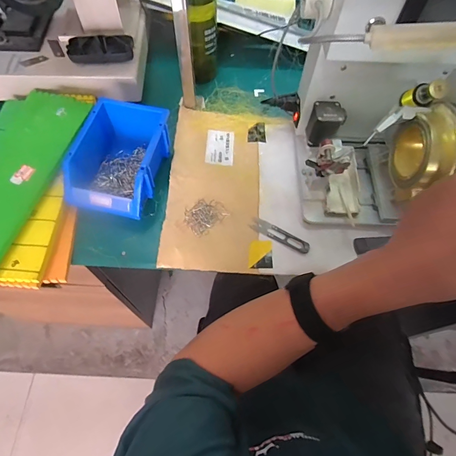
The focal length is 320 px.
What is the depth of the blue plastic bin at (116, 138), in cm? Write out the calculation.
Endpoints: (128, 102), (106, 213)
Real size: about 18.3 cm
Size in the image = sqrt((128 - 106)^2 + (213 - 102)^2) = 113 px
Distance = focal length * real size / size in the image = 320 * 18.3 / 113 = 51.8 cm
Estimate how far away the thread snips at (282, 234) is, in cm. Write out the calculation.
Endpoints: (252, 222), (309, 250)
Real size: about 9.9 cm
Size in the image = sqrt((309 - 252)^2 + (250 - 222)^2) = 64 px
Distance = focal length * real size / size in the image = 320 * 9.9 / 64 = 49.5 cm
